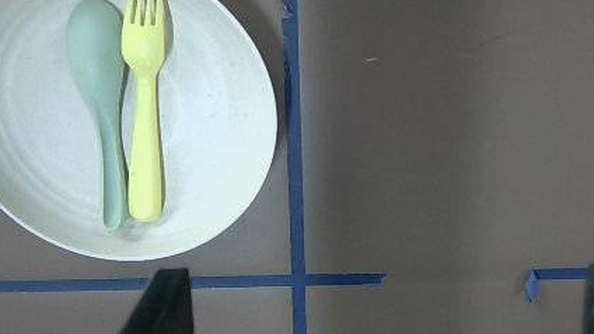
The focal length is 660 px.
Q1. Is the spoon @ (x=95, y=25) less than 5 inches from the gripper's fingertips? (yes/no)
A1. No.

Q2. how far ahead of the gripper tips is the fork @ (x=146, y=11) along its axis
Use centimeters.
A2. 24.4

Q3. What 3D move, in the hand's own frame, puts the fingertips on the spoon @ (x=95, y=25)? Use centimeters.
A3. left by 16.2, up by 4.7, forward by 24.3

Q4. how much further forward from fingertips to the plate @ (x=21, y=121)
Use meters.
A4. 0.259

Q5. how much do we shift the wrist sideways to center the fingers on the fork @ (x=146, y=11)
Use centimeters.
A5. left by 13.2

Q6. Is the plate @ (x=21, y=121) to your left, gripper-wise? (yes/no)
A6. Yes.

